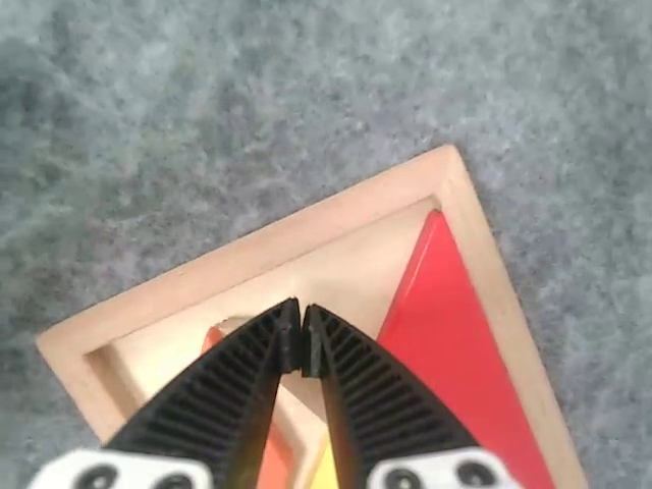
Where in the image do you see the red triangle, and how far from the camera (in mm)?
[458,337], 131 mm

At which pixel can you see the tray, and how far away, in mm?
(256, 250), 126 mm

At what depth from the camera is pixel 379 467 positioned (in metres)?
0.077

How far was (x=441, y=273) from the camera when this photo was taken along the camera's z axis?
0.127 metres

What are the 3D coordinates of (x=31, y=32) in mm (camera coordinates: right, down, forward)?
(-72, -51, 114)

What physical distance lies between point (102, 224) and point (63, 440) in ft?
0.227

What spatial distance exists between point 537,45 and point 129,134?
10.8cm

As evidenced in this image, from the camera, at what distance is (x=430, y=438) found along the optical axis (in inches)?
3.27

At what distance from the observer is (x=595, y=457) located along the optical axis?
0.151 metres

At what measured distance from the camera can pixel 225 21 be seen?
11.6 cm

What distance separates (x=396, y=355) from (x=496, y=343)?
0.028m

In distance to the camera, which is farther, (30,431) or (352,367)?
(30,431)

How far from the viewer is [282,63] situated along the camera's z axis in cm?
11.9

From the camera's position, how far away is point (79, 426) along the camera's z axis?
0.457ft

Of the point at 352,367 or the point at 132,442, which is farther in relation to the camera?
the point at 352,367

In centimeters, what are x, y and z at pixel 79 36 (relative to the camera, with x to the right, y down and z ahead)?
(-6.0, -5.0, 11.5)

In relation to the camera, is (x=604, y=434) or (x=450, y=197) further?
(x=604, y=434)

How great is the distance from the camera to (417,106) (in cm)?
12.3

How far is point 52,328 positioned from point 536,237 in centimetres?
13.8
